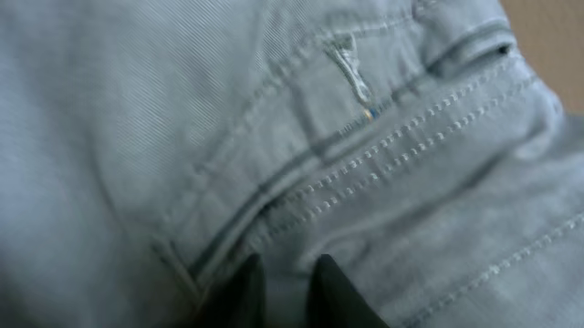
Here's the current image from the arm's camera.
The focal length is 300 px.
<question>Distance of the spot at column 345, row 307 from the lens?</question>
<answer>2.5 inches</answer>
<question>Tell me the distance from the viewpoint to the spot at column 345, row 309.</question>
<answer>2.4 inches</answer>
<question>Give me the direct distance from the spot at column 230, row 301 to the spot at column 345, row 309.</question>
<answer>1.0 inches</answer>
